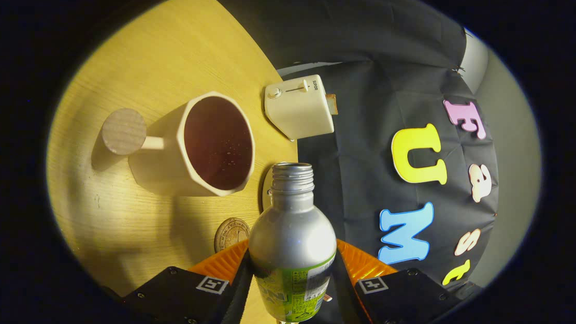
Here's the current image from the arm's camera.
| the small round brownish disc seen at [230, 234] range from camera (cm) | 21 |
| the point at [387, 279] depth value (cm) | 6 |
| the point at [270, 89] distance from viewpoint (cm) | 39 |
